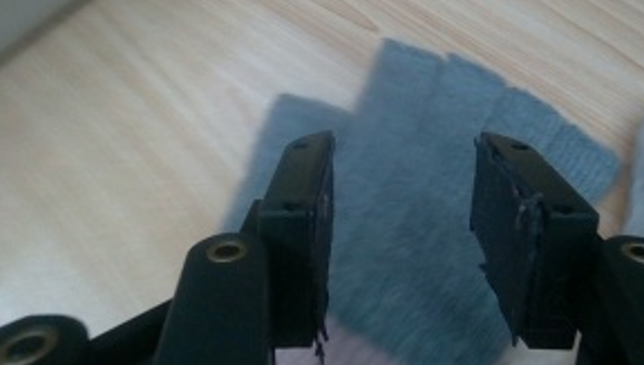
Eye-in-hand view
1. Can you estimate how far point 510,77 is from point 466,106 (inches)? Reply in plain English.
From point 466,106 to point 510,77 it is 1.2 inches.
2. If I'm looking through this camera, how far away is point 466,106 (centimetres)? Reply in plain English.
Looking through the camera, point 466,106 is about 16.6 centimetres away.
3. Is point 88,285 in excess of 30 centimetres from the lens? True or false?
False
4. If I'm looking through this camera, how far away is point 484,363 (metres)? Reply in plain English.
Looking through the camera, point 484,363 is about 0.137 metres away.
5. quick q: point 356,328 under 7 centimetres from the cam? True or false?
False
